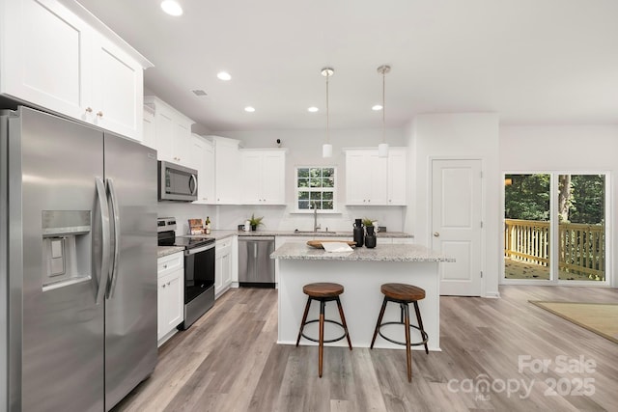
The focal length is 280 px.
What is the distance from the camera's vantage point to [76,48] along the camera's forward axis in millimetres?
1673

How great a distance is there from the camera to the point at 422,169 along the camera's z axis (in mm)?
4434

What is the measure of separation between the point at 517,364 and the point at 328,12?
10.8 ft

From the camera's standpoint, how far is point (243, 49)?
102 inches

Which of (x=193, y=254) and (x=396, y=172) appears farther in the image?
(x=396, y=172)

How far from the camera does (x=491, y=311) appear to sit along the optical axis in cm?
373

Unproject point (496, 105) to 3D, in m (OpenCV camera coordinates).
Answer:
(2.65, -1.42, 4.01)

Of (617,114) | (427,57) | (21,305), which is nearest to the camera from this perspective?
(21,305)

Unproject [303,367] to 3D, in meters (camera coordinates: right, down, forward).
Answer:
(-0.04, 1.36, 2.39)

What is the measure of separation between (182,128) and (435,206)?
3840 mm

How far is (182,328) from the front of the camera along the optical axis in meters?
3.07

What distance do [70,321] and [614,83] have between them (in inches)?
217

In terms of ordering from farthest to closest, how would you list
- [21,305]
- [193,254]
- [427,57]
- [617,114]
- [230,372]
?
[617,114] > [193,254] > [427,57] > [230,372] > [21,305]

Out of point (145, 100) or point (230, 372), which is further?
point (145, 100)

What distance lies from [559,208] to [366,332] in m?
4.71

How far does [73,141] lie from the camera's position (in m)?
1.50

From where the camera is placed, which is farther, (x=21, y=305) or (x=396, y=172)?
(x=396, y=172)

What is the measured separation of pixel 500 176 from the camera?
5.00 metres

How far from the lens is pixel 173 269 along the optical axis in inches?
111

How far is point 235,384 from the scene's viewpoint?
2152mm

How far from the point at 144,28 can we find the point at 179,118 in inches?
55.6

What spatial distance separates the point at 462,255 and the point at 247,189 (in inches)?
145

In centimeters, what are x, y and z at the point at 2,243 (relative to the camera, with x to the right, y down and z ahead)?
(-134, 16, 124)
